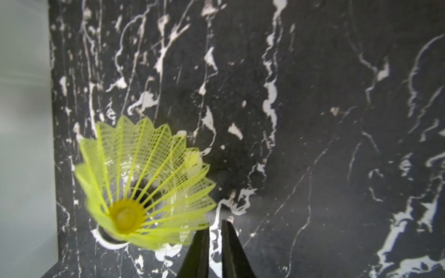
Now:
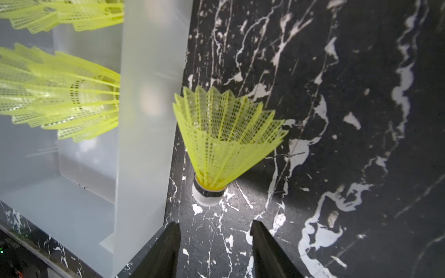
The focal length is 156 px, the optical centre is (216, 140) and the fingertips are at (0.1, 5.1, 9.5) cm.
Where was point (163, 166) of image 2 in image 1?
[45, 189]
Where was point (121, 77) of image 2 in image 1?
out of view
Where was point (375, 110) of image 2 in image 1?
[252, 121]
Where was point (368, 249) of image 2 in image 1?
[259, 245]
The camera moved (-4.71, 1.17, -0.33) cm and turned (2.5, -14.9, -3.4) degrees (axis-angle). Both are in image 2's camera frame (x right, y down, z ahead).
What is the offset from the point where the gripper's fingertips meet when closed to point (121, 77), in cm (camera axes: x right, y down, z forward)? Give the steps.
In image 1: out of view, so can't triangulate
Depth ≈ 7.9 cm
Right of the camera ≈ -4.8 cm
Down from the camera ≈ -3.0 cm
From the fingertips = (right, down, depth) - fingertips = (-4.8, -3.0, 7.9) - (0.1, 5.1, 9.5) = (-4.9, -8.1, -1.6) cm
Is that point where the fingertips would close? no
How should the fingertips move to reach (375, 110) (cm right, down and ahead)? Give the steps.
In image 1: (252, 121)
Lens distortion: small
Without the rotation = (252, 121) rotated by (-2.5, 14.9, 3.4) degrees = (299, 130)
Parallax in x = 299 - 375 = -76 px
Pixels from centre = 299 - 216 = 83 px
Depth = (focal length * move right - pixels from centre * move ahead) / parallax = (156 * (-4.71) - 83 * (-0.33)) / (-76) = (-734.76 - (-27.39)) / (-76) = -707.37 / (-76) = 9.3 cm
Right of the camera = (x - centre x) * depth / focal length = (375 - 216) * 9.3 / 156 = 9.5 cm
Down from the camera = (y - centre y) * depth / focal length = (110 - 140) * 9.3 / 156 = -1.8 cm
From the fingertips = (right, down, depth) - fingertips = (9.5, -1.8, 9.3) - (0.1, 5.1, 9.5) = (9.4, -6.9, -0.2) cm
Is that point where the fingertips would close? no
